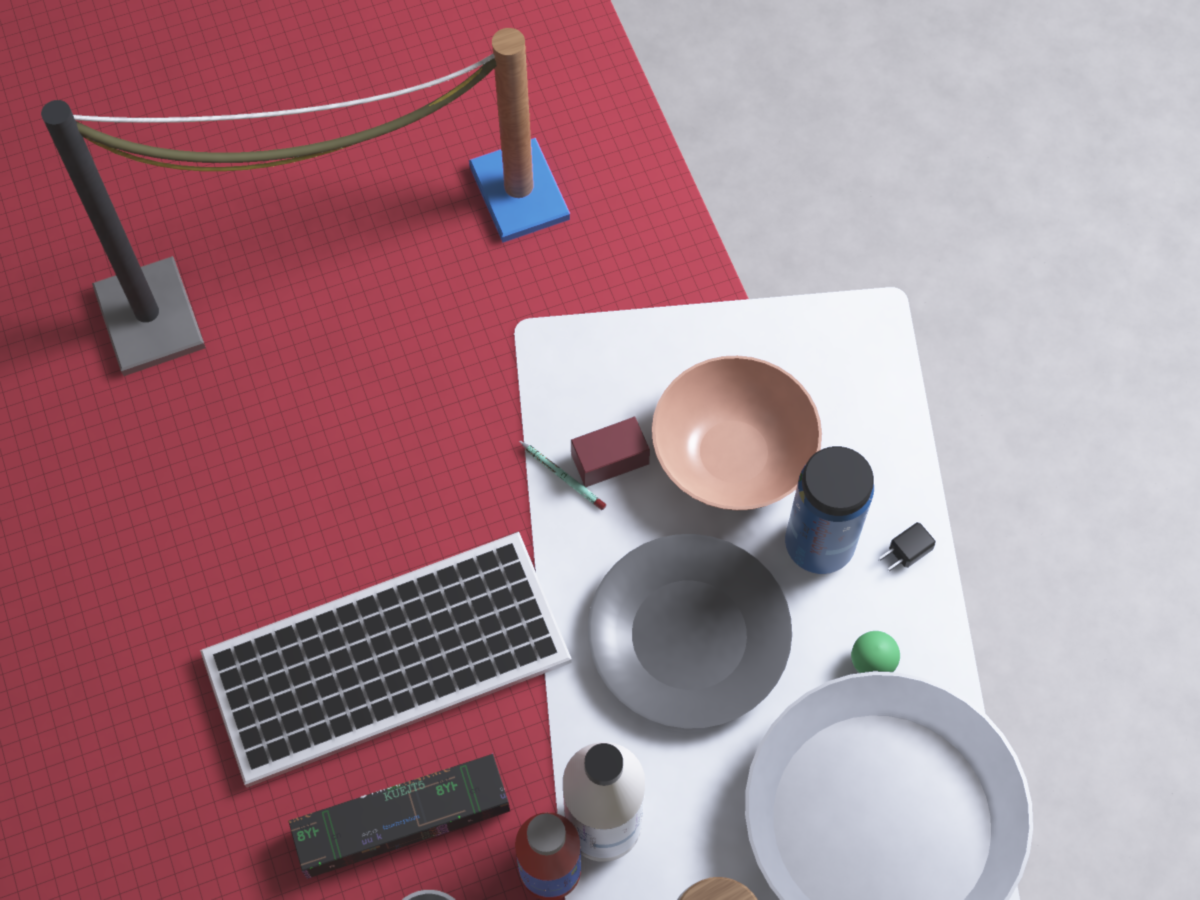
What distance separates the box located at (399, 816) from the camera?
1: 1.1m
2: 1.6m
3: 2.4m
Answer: 2
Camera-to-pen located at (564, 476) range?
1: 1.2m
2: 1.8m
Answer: 2
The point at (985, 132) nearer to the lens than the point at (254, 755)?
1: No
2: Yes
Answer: 1
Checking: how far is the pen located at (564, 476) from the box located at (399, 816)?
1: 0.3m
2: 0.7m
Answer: 1
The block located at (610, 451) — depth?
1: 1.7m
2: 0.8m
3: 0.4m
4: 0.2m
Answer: 1
